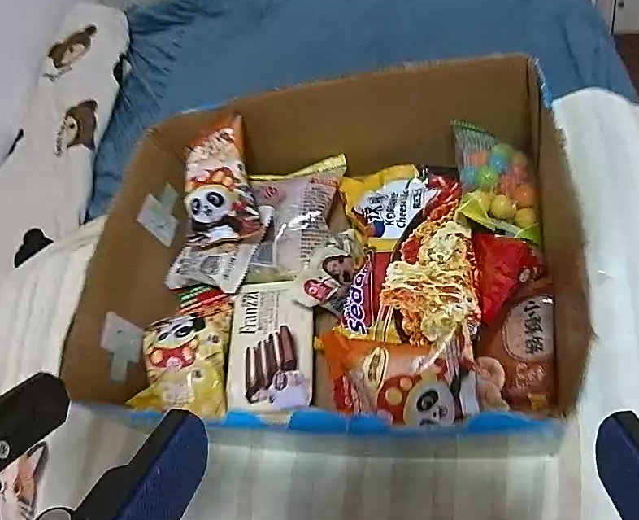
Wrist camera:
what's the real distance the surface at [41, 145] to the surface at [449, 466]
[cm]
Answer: 150.5 cm
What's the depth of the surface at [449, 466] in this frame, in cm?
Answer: 31.7 cm
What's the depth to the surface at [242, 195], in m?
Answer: 0.435 m
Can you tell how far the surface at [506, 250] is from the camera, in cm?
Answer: 34.2 cm
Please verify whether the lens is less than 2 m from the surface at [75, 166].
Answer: Yes
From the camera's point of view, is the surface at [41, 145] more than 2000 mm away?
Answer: No
